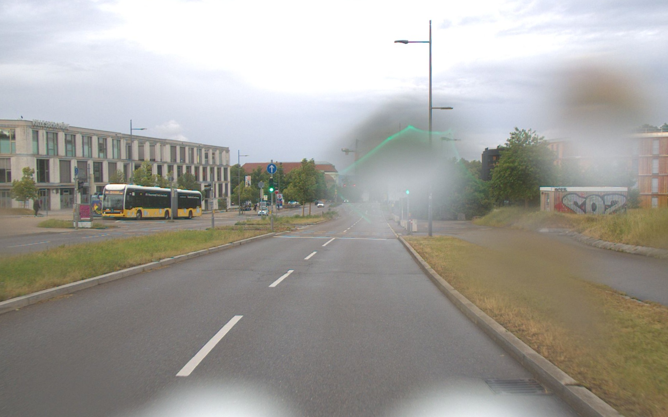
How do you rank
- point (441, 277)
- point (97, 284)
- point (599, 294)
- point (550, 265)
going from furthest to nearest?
1. point (550, 265)
2. point (441, 277)
3. point (97, 284)
4. point (599, 294)

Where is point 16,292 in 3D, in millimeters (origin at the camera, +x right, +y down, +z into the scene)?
(-4820, 1219, 8935)

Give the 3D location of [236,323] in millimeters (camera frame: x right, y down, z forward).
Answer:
(-1260, 1431, 7624)

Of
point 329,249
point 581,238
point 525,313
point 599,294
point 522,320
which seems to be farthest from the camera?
point 581,238

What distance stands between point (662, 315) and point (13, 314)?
8.44 meters

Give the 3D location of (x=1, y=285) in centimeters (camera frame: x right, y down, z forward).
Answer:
(-501, 111, 886)

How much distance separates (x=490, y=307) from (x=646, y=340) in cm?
240

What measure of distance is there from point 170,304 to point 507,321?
4953mm

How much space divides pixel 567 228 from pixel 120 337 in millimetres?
26693

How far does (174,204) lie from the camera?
66797mm

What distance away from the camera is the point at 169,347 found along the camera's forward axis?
20.3 feet

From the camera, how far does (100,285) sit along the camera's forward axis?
425 inches

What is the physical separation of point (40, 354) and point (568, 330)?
18.8 ft

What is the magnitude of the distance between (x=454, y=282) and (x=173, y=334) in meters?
6.13

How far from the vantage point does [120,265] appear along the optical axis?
41.8 ft

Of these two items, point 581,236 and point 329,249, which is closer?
point 329,249

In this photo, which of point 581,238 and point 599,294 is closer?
point 599,294

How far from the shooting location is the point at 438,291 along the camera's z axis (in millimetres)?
10676

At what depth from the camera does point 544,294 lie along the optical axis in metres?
9.29

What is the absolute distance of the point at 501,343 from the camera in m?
6.57

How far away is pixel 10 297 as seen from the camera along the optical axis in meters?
8.67

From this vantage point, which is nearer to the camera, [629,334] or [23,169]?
[629,334]

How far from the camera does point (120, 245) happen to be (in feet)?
60.9
